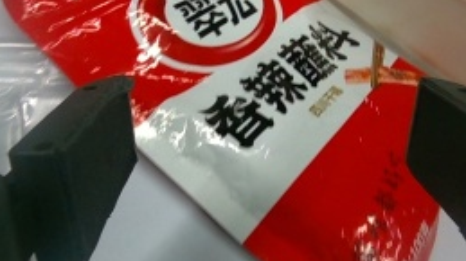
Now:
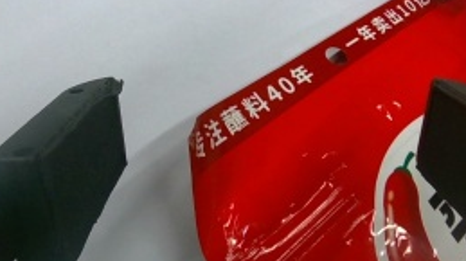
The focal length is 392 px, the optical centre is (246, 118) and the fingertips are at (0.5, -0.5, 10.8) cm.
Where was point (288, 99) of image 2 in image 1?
out of view
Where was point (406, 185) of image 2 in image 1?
out of view
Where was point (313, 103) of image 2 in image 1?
out of view
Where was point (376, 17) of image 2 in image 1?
out of view
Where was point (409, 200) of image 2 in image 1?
[158, 3]
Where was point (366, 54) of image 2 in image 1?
out of view
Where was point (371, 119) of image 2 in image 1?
out of view
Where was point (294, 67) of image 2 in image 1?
out of view
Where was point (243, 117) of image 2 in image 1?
out of view
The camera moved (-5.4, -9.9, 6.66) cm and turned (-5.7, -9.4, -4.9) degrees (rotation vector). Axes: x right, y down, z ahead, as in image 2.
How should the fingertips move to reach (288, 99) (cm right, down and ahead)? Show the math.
In image 1: out of view, so can't triangulate
Depth ≈ 12.0 cm
Right of the camera = (x − centre x) × depth / focal length = (288 − 246) × 12.0 / 392 = 1.3 cm
Down from the camera = (y − centre y) × depth / focal length = (99 − 118) × 12.0 / 392 = -0.6 cm
From the fingertips = (right, down, depth) − fingertips = (1.3, -0.6, 12.0) − (0.5, -0.5, 10.8) = (0.8, -0.1, 1.2) cm
Between the fingers? maybe
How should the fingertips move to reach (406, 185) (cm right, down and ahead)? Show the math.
In image 1: out of view, so can't triangulate
Depth ≈ 11.8 cm
Right of the camera = (x − centre x) × depth / focal length = (406 − 246) × 11.8 / 392 = 4.8 cm
Down from the camera = (y − centre y) × depth / focal length = (185 − 118) × 11.8 / 392 = 2.0 cm
From the fingertips = (right, down, depth) − fingertips = (4.8, 2.0, 11.8) − (0.5, -0.5, 10.8) = (4.3, 2.5, 1.0) cm
Between the fingers? no
